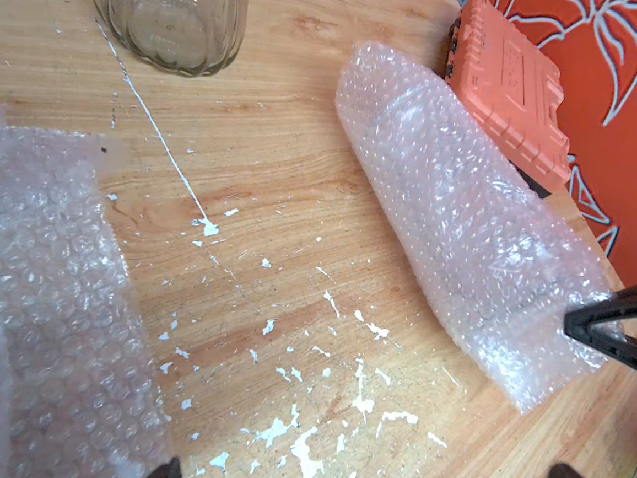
If the image centre were the origin and the x-axis pointed right, would the bubble wrap at 506,268's x value be positive or negative?

positive

Looking at this photo directly, which side of the picture is the orange tool case at 502,78 on, left or right?

right

